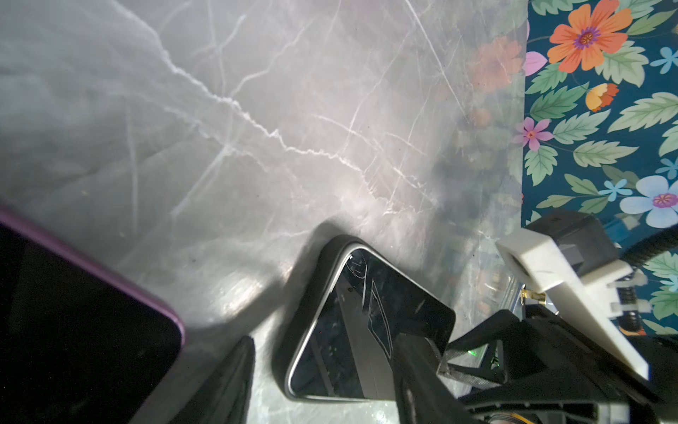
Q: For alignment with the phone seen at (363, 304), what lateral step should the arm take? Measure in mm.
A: right 21 millimetres
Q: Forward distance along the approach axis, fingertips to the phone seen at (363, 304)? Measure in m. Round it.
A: approx. 0.03 metres
